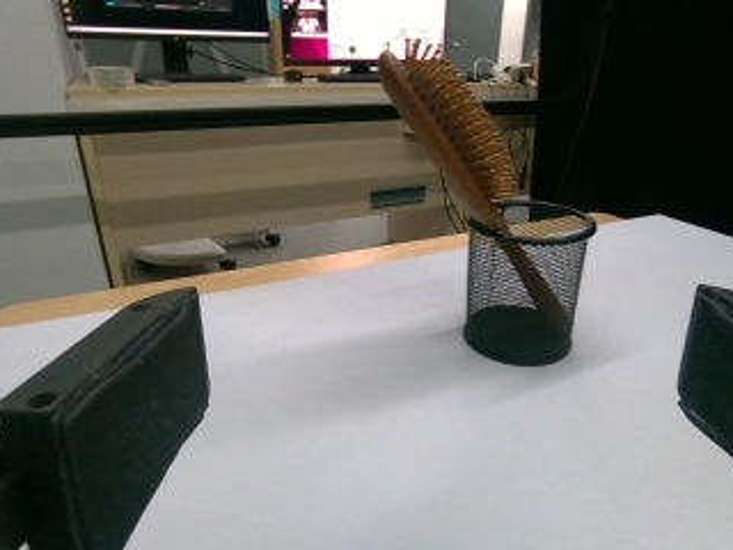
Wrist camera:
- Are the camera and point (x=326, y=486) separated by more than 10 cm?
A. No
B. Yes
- B.
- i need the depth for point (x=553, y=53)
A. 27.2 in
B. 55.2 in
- B.
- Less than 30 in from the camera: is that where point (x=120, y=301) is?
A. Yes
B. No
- A.
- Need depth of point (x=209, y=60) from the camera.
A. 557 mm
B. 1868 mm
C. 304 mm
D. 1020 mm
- B.
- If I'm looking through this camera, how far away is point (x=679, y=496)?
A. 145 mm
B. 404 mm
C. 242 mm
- C.
